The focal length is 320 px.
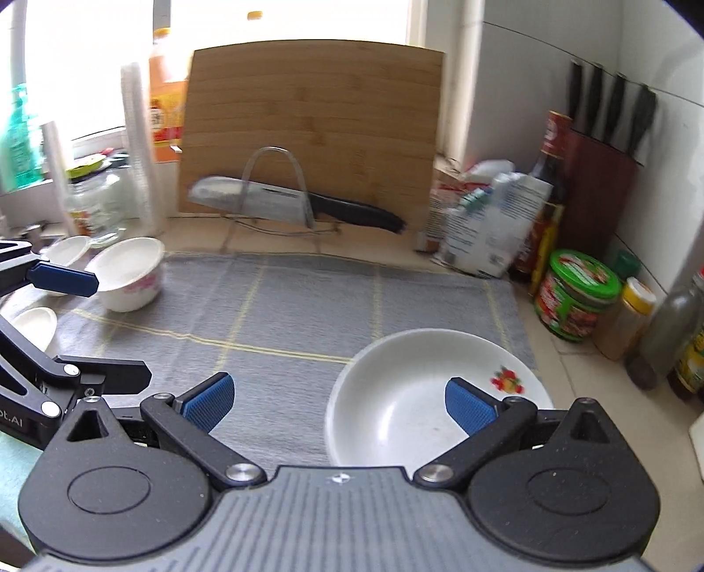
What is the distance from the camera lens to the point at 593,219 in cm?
34.9

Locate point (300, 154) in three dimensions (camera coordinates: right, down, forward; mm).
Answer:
(-52, -189, 389)

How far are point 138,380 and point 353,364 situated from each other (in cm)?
15.8

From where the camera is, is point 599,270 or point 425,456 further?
point 599,270

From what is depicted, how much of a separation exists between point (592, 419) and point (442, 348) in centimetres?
21.1

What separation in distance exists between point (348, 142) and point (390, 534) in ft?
1.358

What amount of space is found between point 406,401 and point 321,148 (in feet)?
1.029

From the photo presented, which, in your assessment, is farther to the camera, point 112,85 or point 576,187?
point 112,85

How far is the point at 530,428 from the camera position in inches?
2.96

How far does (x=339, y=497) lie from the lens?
0.161 ft

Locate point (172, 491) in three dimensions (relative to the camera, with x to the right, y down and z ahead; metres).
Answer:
(-0.029, 0.032, 0.044)

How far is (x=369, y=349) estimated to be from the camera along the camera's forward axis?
0.261 m

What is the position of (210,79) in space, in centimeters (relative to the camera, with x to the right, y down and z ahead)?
(-18.2, -31.1, 35.5)

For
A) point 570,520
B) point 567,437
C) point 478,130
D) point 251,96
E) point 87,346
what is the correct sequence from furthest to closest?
point 478,130 → point 251,96 → point 87,346 → point 567,437 → point 570,520

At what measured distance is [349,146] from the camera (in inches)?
15.04

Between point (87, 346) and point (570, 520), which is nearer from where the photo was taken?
point (570, 520)

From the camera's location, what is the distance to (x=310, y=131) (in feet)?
1.240

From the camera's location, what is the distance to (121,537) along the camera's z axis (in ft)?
0.100

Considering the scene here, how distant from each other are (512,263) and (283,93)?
1.259ft

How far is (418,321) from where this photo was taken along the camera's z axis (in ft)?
1.160

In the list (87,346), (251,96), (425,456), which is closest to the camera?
(425,456)

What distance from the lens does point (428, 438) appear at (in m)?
0.228

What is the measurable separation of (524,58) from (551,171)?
0.614ft
